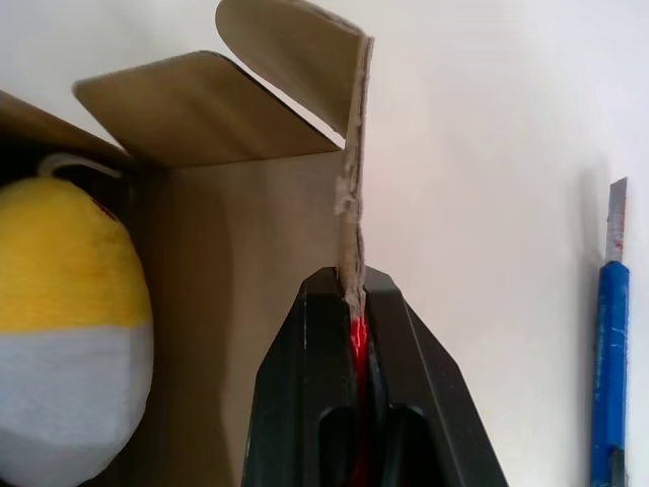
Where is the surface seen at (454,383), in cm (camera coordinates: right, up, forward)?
(2.1, -2.2, 6.2)

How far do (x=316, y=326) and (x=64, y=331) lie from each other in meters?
0.070

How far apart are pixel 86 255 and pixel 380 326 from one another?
81 millimetres

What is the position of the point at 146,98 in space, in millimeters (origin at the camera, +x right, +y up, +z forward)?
(-49, 41, 111)

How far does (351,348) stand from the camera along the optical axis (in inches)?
2.48

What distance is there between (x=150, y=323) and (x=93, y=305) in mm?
18

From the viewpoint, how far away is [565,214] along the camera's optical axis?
0.197 meters

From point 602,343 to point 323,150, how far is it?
16.1 centimetres

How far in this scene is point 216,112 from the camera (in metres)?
0.112

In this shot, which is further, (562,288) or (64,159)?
(562,288)

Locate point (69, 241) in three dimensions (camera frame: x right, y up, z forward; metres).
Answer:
(-0.065, 0.001, 0.103)

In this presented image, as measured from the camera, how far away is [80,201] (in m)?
0.110

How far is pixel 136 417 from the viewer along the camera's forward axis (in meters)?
0.109

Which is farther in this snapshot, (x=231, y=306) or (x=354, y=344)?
(x=231, y=306)

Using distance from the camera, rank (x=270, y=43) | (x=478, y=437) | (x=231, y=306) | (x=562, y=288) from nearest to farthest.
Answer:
(x=478, y=437) → (x=270, y=43) → (x=231, y=306) → (x=562, y=288)

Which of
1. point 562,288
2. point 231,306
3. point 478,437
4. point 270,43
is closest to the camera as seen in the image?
point 478,437

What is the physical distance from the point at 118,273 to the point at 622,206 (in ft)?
0.752

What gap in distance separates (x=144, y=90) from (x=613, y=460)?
229 mm

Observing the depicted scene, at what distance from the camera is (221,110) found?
11.1cm

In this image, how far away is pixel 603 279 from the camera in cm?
19.0

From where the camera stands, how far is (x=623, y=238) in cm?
19.7

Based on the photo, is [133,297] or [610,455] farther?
[610,455]

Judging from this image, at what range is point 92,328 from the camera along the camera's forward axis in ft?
0.330
